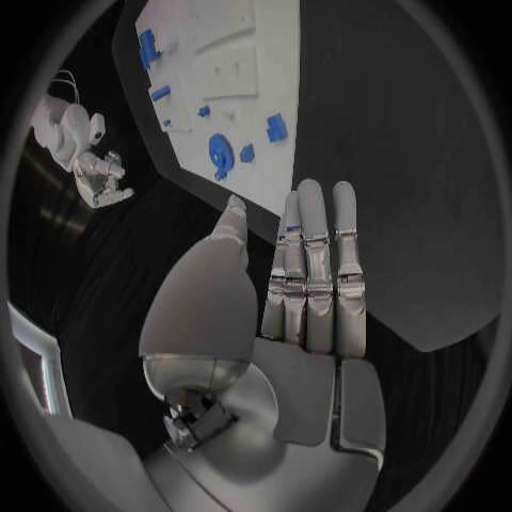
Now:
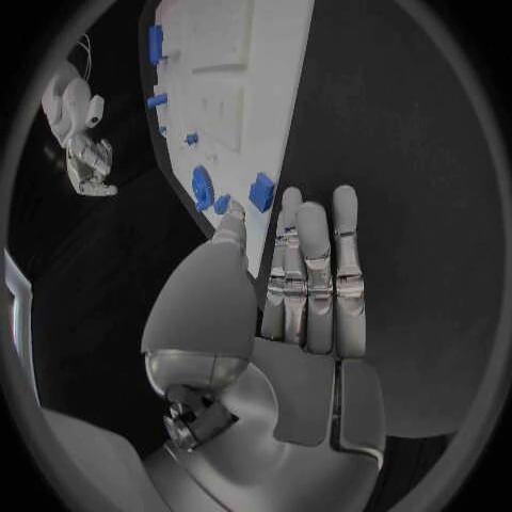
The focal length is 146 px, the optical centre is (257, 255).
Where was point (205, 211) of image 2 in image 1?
[224, 180]
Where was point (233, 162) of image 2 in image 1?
[252, 111]
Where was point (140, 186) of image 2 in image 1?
[145, 204]
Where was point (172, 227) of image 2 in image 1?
[186, 228]
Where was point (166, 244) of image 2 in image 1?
[184, 245]
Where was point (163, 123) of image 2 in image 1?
[167, 116]
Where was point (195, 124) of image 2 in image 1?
[207, 96]
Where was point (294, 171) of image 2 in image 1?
[311, 94]
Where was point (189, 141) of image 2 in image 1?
[202, 114]
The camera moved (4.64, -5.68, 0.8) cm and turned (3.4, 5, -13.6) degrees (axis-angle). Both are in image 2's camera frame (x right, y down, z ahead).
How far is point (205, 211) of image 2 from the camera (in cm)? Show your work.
Match in image 1: (224, 180)
Lens distortion: too large to triangulate
Estimated depth: about 31.0 cm
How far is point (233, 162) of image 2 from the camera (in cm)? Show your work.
Match in image 1: (252, 111)
Lens distortion: too large to triangulate
Estimated depth: about 16.9 cm
